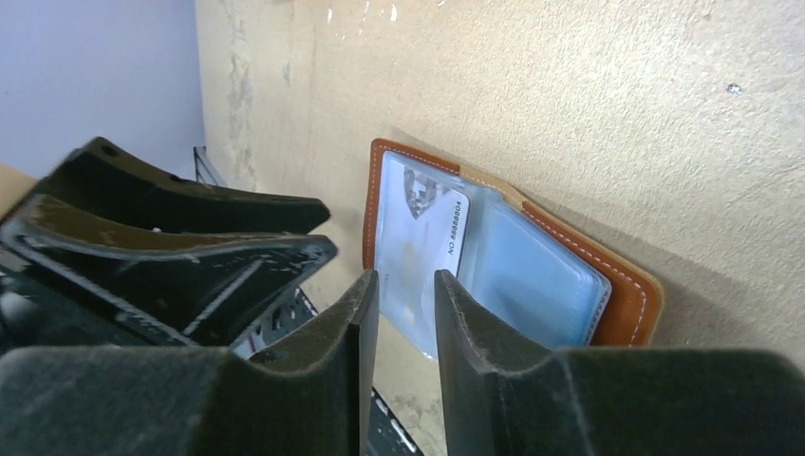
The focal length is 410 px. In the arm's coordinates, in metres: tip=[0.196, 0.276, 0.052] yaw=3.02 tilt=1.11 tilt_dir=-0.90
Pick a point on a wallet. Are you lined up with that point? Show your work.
Wallet: pixel (451, 220)
Going straight down, the gripper lands at: (470, 262)
Error right in the image ≈ -0.010 m
Error up in the image ≈ 0.016 m
Image right, in the arm's axes = (cos(yaw), sin(yaw)) = (cos(3.02), sin(3.02)) = (-0.993, 0.121)
Image up, in the arm's axes = (-sin(yaw), cos(yaw)) = (-0.121, -0.993)
Move = error right * image right + error up * image up = -0.010 * (-0.993, 0.121) + 0.016 * (-0.121, -0.993) = (0.008, -0.017) m
New position = tip + move = (0.196, 0.276) + (0.008, -0.017) = (0.204, 0.259) m
Distance to move = sqrt(0.008^2 + (-0.017)^2) = 0.019 m
Lined up (within 0.02 m)? 0.019 < 0.02, so yes
